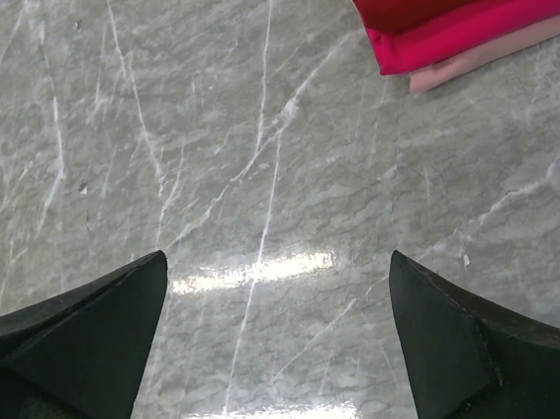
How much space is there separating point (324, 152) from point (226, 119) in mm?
101

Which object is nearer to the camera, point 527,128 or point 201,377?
point 527,128

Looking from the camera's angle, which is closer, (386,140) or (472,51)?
(472,51)

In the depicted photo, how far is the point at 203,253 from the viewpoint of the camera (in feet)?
1.124

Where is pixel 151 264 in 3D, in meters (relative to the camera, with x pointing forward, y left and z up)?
(0.135, 0.044, -0.019)

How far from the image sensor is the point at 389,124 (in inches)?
11.95

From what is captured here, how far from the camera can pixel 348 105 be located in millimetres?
318

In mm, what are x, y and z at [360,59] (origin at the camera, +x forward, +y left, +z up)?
(322, -67, 124)

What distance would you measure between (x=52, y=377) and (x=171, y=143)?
0.317 metres

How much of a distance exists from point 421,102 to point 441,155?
4.6cm

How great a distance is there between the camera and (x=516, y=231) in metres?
0.258

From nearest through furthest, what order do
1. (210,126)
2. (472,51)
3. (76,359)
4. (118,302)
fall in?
(76,359) < (118,302) < (472,51) < (210,126)

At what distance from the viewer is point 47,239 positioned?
1.354ft

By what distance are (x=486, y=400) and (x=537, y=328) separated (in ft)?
0.061

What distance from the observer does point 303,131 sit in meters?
0.329

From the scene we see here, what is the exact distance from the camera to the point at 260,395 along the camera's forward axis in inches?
11.88

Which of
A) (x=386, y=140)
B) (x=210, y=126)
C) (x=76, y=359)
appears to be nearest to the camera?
(x=76, y=359)

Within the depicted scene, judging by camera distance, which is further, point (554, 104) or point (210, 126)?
point (210, 126)

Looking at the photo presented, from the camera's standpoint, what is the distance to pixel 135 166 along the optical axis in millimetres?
387

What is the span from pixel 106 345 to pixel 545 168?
0.283 meters

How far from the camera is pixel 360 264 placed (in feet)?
0.958

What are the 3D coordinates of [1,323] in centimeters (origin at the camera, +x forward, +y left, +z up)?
(8.3, 5.9, -2.4)

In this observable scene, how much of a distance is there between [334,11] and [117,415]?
1.112 ft
